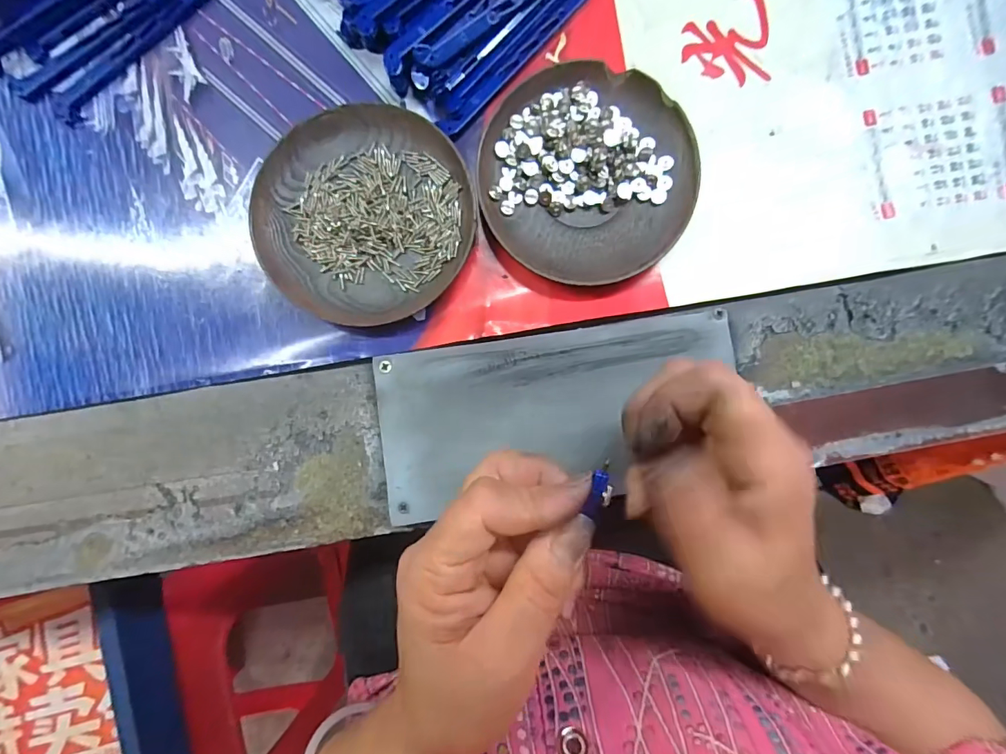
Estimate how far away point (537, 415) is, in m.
0.244
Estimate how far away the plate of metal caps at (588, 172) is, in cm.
24.6
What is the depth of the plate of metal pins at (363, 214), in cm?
24.8
